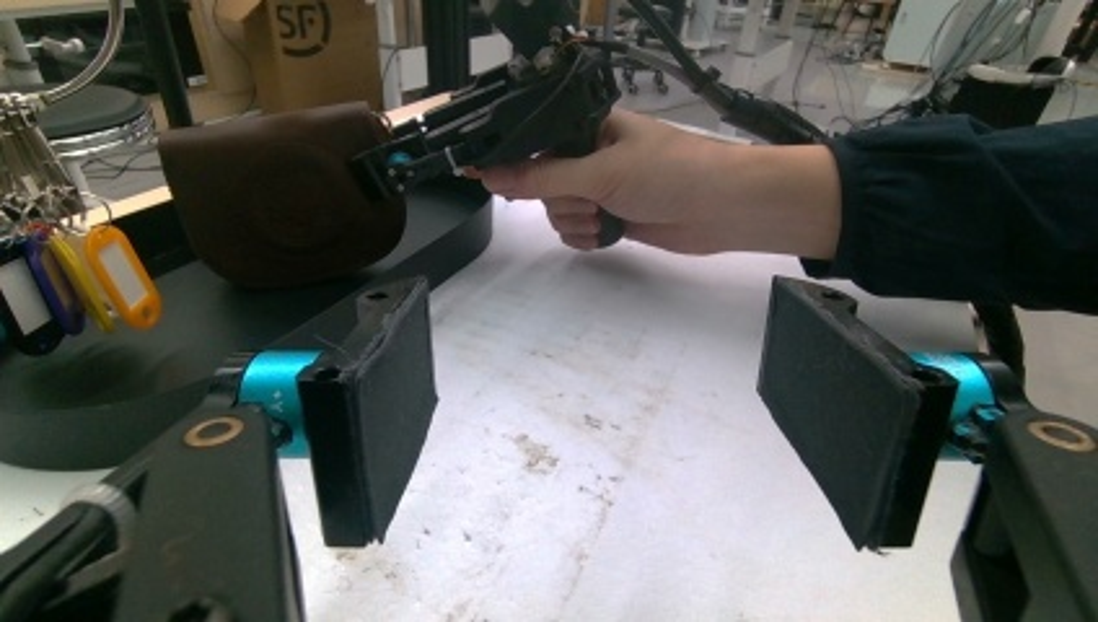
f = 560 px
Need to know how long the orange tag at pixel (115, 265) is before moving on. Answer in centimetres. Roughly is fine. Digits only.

4

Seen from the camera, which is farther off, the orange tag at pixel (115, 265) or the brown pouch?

brown pouch

